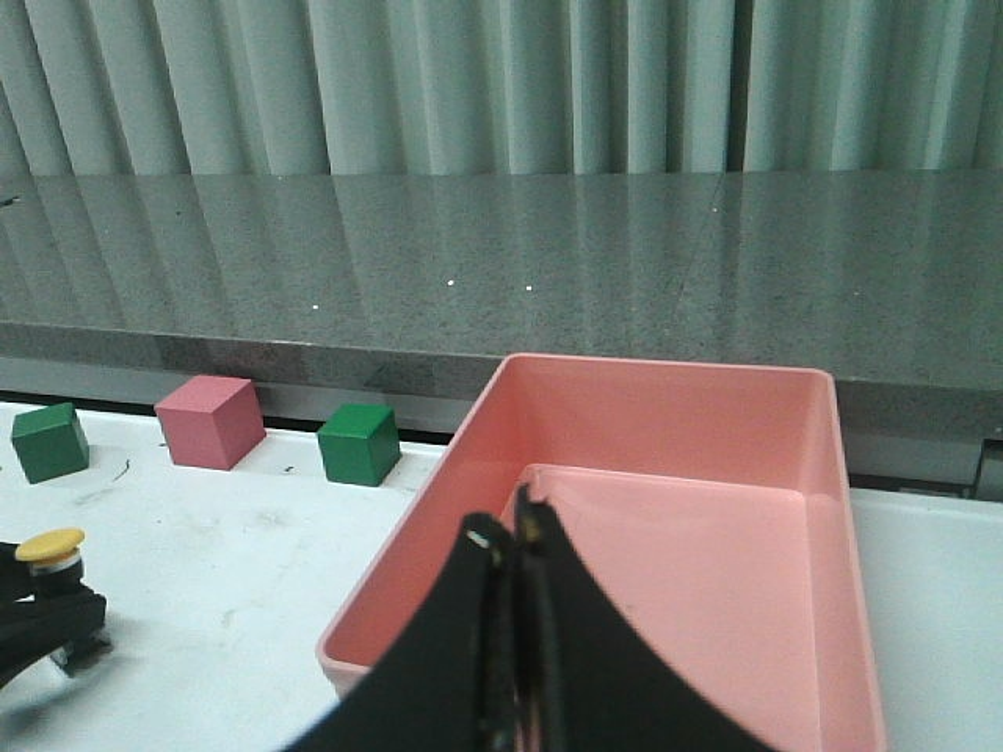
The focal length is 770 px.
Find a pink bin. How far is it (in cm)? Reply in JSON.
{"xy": [691, 477], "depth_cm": 60.5}
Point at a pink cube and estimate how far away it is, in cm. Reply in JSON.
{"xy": [210, 419], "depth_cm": 66.1}
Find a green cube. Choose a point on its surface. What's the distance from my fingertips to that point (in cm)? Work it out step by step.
Where the fingertips would meet: at (516, 569), depth: about 11.7 cm
Green cube: at (361, 445), depth: about 62.5 cm
Forward = object depth - fingertip depth = 62.5 - 11.7 = 50.8 cm
Right of the fingertips: about -11.3 cm
Down from the fingertips: about 3.9 cm
Distance = sqrt(forward^2 + right^2 + down^2) = sqrt(50.8^2 + (-11.3)^2 + 3.9^2) = 52.2 cm
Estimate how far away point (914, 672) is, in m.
0.43
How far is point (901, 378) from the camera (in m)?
0.55
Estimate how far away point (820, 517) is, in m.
0.49
